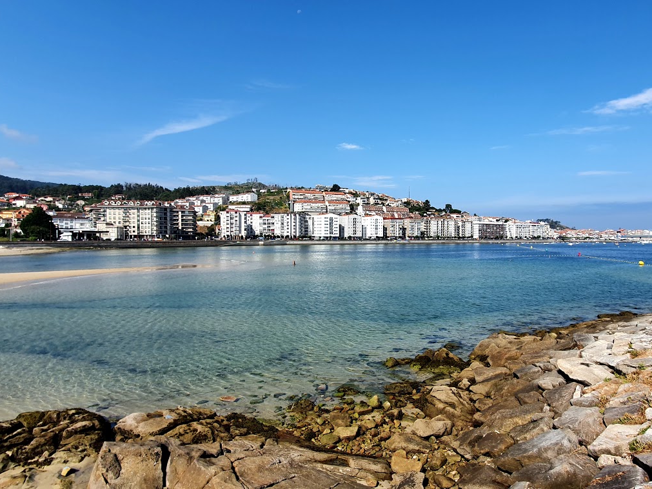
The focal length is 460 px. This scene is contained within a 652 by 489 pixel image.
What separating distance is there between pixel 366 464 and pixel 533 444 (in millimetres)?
2195

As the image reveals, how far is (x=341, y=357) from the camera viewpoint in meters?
12.8

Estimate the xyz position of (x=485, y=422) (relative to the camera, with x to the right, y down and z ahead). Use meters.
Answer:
(2.57, 2.86, 7.07)

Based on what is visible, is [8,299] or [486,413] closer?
[486,413]

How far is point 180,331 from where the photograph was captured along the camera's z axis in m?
17.0

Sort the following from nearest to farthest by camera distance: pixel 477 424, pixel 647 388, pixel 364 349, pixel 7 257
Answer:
pixel 647 388 < pixel 477 424 < pixel 364 349 < pixel 7 257

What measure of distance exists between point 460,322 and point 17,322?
16.7 m

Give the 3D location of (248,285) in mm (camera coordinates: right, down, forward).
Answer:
(-4979, 2769, 31773)

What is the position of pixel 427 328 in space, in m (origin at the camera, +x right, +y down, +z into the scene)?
(3.72, 3.07, 16.34)

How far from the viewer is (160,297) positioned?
26126mm

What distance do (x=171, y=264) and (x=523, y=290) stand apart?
3767 cm

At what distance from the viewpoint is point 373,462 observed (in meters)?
6.17

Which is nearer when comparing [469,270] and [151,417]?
[151,417]

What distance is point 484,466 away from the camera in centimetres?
554

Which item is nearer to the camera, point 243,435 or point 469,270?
point 243,435

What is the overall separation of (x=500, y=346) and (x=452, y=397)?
169 inches

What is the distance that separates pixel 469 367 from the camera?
34.5 ft

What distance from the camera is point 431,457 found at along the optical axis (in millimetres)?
6221

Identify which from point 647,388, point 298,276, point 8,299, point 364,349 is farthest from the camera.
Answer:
point 298,276

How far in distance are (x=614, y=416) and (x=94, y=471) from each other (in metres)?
6.47

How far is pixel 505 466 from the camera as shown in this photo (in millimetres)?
5402

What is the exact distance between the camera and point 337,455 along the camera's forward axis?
650cm

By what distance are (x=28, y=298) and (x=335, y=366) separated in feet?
67.8
